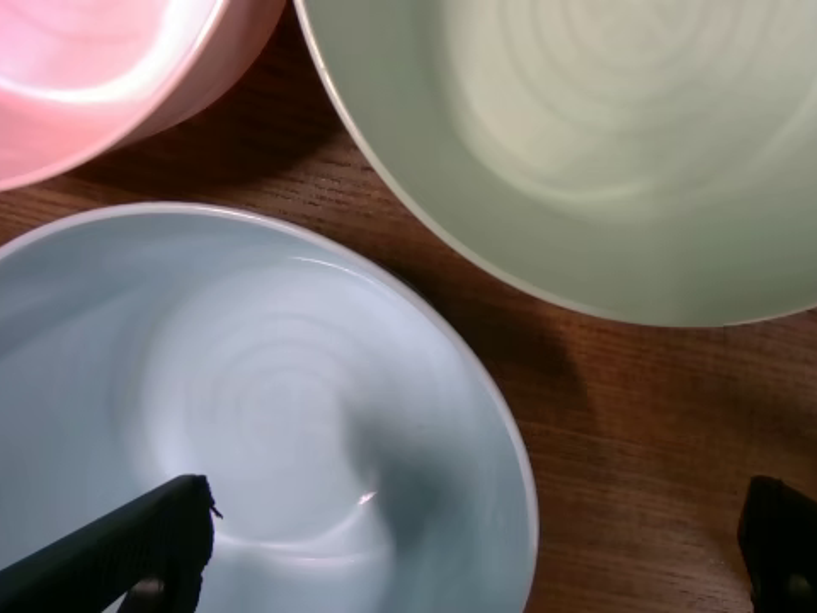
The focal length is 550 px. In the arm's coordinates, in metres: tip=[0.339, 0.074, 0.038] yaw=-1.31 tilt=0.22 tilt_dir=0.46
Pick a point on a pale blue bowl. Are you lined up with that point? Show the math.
Pale blue bowl: pixel (174, 339)
Where the gripper would land: (479, 449)
Offset right in the picture: about -0.079 m
Offset up in the picture: about 0.013 m
Picture right, in the arm's axes = (cos(yaw), sin(yaw)) = (cos(-1.31), sin(-1.31)) = (0.258, -0.966)
Picture up, in the arm's axes = (-sin(yaw), cos(yaw)) = (0.966, 0.258)
Move = offset right * picture right + offset up * picture up = -0.079 * (0.258, -0.966) + 0.013 * (0.966, 0.258) = (-0.008, 0.080) m
Goal = tip + move = (0.339, 0.074) + (-0.008, 0.080) = (0.331, 0.154) m
Length of the move = sqrt((-0.008)^2 + 0.080^2) = 0.080 m
Lined up (within 0.02 m)? 0.080 >= 0.02, so no
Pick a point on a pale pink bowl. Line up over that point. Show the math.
Pale pink bowl: pixel (67, 75)
Where the gripper would land: (479, 449)
Offset right in the picture: about -0.097 m
Offset up in the picture: about 0.076 m
Picture right, in the arm's axes = (cos(yaw), sin(yaw)) = (cos(-1.31), sin(-1.31)) = (0.258, -0.966)
Picture up, in the arm's axes = (-sin(yaw), cos(yaw)) = (0.966, 0.258)
Move = offset right * picture right + offset up * picture up = -0.097 * (0.258, -0.966) + 0.076 * (0.966, 0.258) = (0.048, 0.113) m
Goal = tip + move = (0.339, 0.074) + (0.048, 0.113) = (0.387, 0.187) m
Length of the move = sqrt(0.048^2 + 0.113^2) = 0.123 m
Lined up before moving (within 0.02 m)? 0.123 >= 0.02, so no
